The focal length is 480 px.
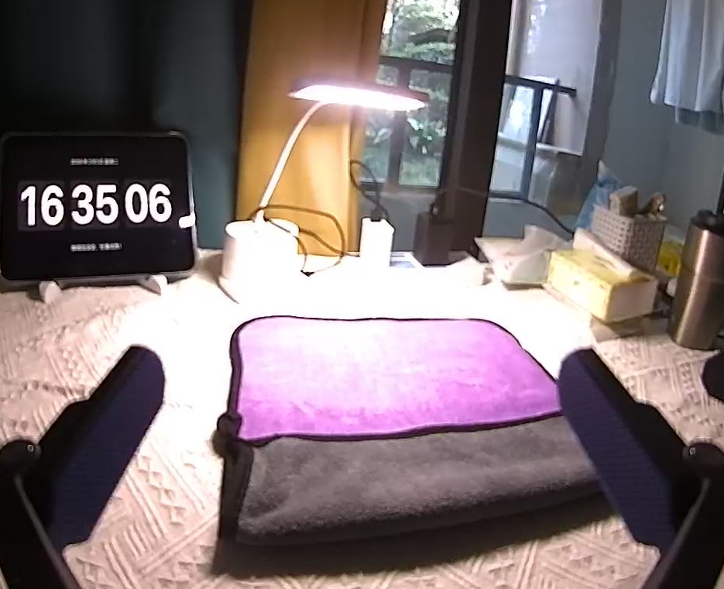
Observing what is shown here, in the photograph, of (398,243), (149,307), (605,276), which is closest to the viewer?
(149,307)

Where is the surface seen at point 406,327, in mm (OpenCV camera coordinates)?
(49, 36, 520)

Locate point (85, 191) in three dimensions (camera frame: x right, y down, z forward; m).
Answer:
(-0.328, -0.111, 0.484)

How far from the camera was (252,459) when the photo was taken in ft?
0.98

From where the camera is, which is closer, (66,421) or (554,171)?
(66,421)

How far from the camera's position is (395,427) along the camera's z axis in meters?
0.36

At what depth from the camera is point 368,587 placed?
23.4 centimetres

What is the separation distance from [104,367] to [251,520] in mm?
214

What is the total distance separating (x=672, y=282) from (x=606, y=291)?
0.780 feet

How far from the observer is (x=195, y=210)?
60.7 cm

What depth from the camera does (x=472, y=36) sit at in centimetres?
66.4

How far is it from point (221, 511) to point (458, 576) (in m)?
0.14

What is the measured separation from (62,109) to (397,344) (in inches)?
19.84

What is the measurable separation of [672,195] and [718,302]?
7.086ft

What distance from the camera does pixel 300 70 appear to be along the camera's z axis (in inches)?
20.33

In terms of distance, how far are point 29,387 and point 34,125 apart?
0.37 m

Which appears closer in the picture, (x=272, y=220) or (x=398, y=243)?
(x=272, y=220)

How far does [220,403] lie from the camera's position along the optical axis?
0.37 metres

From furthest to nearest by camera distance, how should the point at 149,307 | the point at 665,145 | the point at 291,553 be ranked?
the point at 665,145, the point at 149,307, the point at 291,553

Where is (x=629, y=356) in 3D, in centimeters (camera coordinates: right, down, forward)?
(30.8, 8.3, 48.6)

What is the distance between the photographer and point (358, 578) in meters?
0.24

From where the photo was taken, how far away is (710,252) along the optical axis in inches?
17.57

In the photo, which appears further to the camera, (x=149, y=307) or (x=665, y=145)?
(x=665, y=145)
